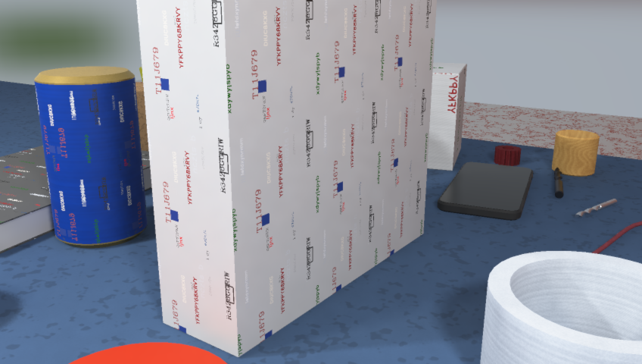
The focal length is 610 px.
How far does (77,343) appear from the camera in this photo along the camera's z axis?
0.319 m

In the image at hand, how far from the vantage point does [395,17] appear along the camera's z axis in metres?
0.372

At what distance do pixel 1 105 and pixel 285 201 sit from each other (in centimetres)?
84.4

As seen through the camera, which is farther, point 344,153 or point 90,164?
point 90,164

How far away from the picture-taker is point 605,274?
0.997 ft

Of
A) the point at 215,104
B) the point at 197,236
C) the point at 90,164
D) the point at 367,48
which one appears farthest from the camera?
the point at 90,164

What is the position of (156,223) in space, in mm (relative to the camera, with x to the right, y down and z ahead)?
(-86, 22, 319)

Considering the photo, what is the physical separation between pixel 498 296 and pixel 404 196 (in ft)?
0.538

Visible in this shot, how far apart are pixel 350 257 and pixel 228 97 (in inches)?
5.97

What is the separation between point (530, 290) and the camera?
30.7 cm

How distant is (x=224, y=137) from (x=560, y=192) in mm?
374

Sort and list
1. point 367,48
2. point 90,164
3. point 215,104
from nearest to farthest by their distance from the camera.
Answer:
1. point 215,104
2. point 367,48
3. point 90,164

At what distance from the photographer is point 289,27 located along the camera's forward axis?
11.50 inches

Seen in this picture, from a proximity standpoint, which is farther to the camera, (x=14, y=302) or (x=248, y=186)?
(x=14, y=302)

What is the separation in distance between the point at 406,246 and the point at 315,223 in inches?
4.81

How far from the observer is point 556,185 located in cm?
56.0

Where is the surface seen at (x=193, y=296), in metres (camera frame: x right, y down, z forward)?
(-0.066, 0.059, 0.315)

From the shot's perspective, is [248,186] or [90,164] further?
[90,164]

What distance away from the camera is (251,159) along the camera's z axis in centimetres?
28.7

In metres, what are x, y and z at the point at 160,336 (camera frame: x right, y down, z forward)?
(-0.085, 0.082, 0.325)

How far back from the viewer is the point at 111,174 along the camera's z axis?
42.3cm

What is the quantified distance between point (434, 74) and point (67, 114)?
35.2cm

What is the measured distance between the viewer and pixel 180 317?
0.326 metres
